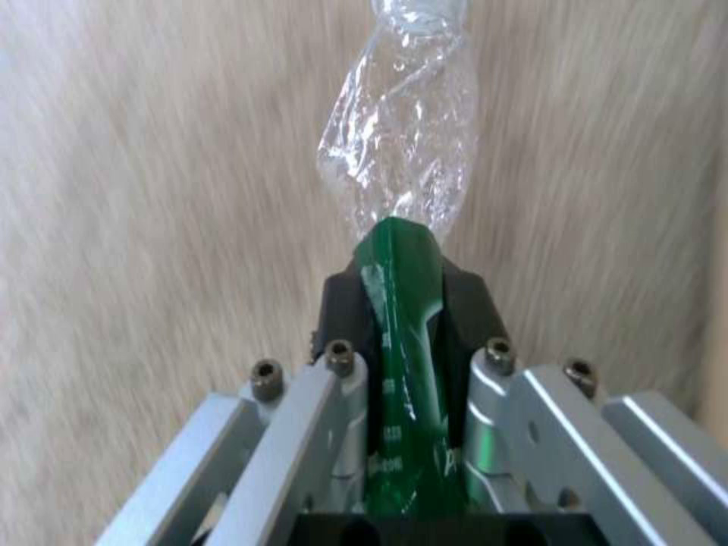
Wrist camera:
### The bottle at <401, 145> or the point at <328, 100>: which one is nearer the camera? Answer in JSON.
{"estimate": "bottle at <401, 145>"}

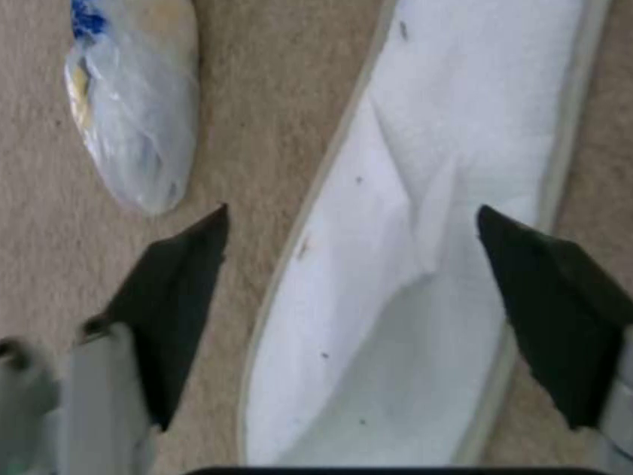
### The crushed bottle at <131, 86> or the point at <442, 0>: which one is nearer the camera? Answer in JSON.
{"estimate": "point at <442, 0>"}

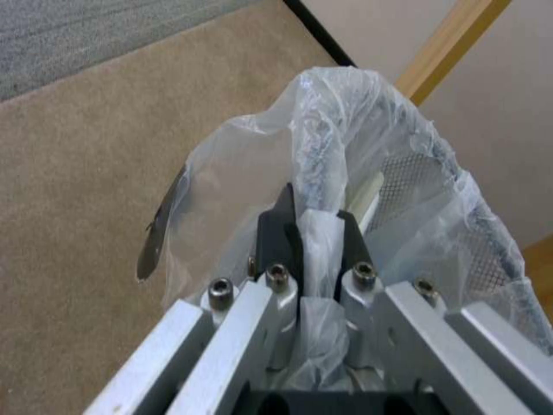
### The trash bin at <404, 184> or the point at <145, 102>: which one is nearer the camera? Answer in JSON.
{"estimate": "trash bin at <404, 184>"}

